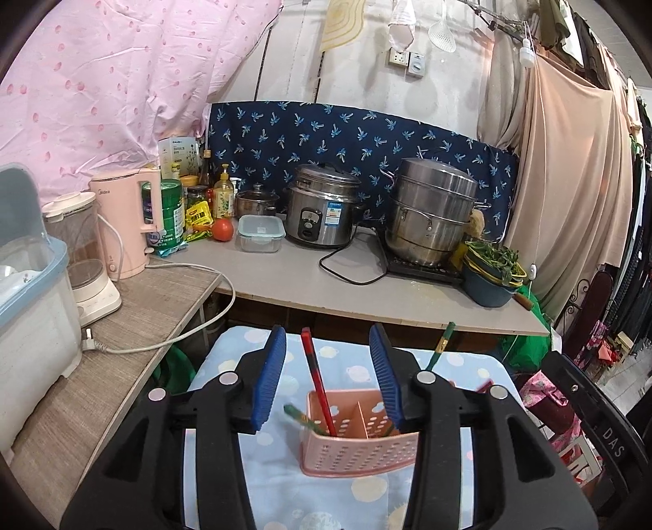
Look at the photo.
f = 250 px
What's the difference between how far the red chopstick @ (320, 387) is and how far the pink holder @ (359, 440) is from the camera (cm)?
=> 3.8 centimeters.
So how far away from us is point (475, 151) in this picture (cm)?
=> 89.7 centimeters.
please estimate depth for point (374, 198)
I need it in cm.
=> 106.0 centimeters.
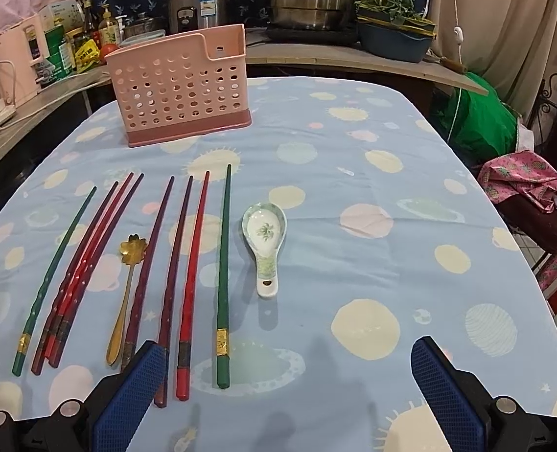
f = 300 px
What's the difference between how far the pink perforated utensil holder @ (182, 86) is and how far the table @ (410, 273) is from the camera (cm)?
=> 13.1 centimeters.
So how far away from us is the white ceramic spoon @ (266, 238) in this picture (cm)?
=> 25.2 centimeters.
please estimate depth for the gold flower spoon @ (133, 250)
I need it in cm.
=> 24.2 centimeters.
